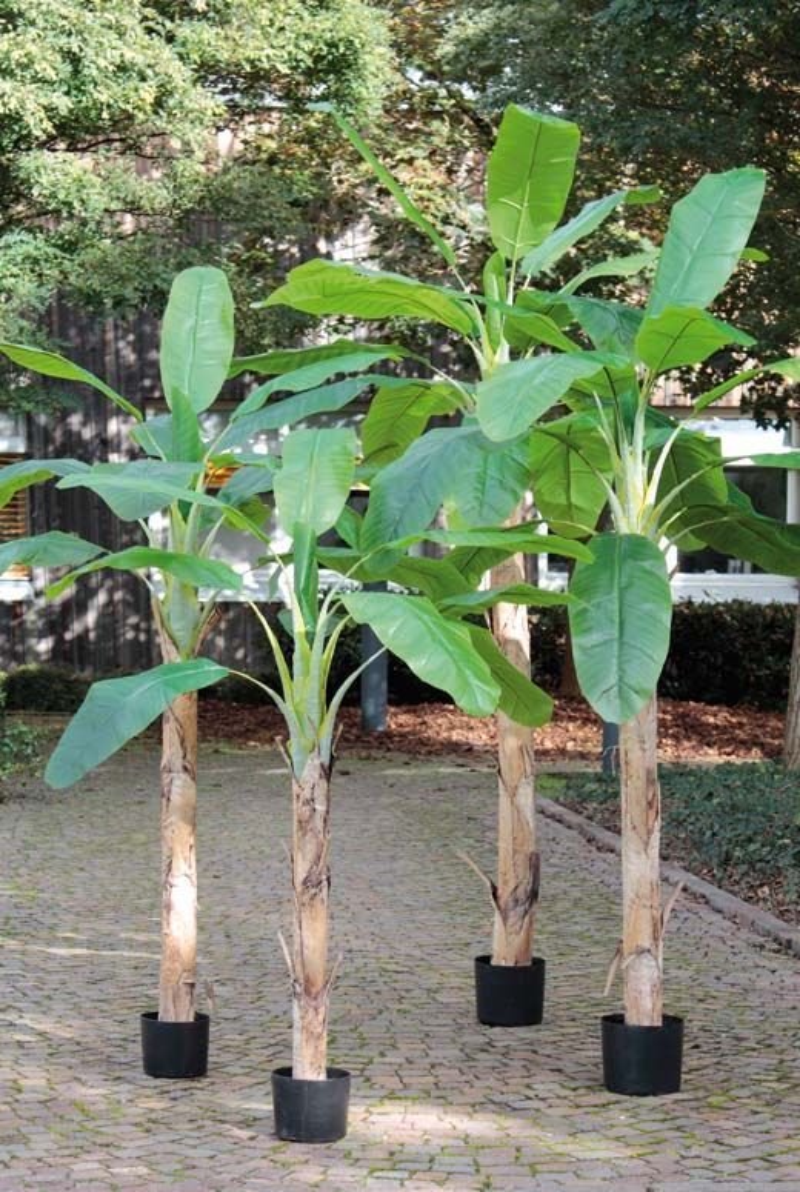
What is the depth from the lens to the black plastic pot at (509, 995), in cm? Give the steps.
Edge pixels: (488, 955), (488, 1027)
Real size across the view ≈ 28.4 cm
Size in the image = 1027 − 955 = 72 px
Focal length ≈ 1620 px
Distance = focal length × real size ÷ size in the image = 1620 × 28.4 ÷ 72 = 639.0 cm
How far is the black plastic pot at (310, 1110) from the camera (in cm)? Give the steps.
Edge pixels: (272, 1105), (349, 1105)
Real size across the view ≈ 23.5 cm
Size in the image = 349 − 272 = 77 px
Distance = focal length × real size ÷ size in the image = 1620 × 23.5 ÷ 77 = 494.4 cm
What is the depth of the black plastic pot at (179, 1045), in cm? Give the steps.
Edge pixels: (141, 1043), (209, 1043)
Real size across the view ≈ 23.8 cm
Size in the image = 209 − 141 = 68 px
Distance = focal length × real size ÷ size in the image = 1620 × 23.8 ÷ 68 = 567.0 cm
